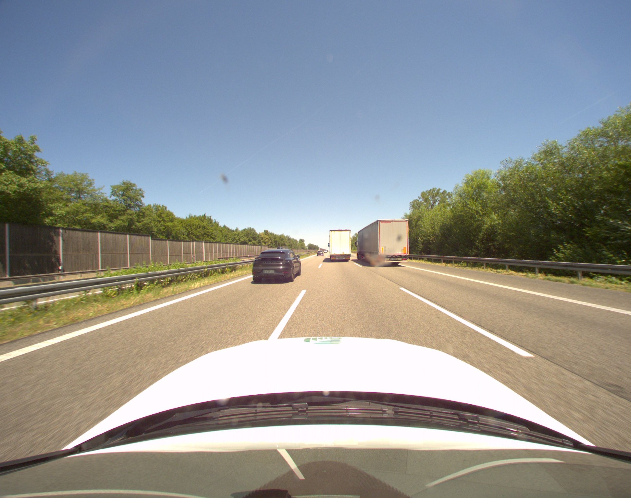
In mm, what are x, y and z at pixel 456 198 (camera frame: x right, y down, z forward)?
(13715, -4832, 23691)

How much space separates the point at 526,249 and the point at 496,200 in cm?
399

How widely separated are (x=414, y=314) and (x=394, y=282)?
5.19 metres

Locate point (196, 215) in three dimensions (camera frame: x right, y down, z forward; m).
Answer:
(-33.15, -8.43, 63.44)

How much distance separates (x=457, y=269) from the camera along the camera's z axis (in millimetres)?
15798

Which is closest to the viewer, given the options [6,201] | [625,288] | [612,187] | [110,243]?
[625,288]

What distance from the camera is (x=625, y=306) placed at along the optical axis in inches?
221

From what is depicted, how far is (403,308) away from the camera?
234 inches

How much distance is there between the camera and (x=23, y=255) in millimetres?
21477

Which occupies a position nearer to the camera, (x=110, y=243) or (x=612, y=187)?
(x=612, y=187)

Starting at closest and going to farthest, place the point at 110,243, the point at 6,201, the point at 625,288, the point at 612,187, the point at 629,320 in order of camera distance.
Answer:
the point at 629,320 < the point at 625,288 < the point at 612,187 < the point at 6,201 < the point at 110,243

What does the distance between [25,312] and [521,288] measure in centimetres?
1513

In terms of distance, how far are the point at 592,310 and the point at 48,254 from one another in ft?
124

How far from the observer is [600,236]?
1143 cm

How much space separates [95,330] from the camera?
480cm

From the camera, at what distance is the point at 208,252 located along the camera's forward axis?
2051 inches

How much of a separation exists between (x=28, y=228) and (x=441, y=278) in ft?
114

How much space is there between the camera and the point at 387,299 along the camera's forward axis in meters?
7.12

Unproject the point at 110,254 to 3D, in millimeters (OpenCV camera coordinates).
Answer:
(-26526, 835, 29922)

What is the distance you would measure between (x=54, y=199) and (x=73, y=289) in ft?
111

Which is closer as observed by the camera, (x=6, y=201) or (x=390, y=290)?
(x=390, y=290)

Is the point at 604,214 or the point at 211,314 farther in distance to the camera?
the point at 604,214

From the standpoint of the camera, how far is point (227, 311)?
607cm
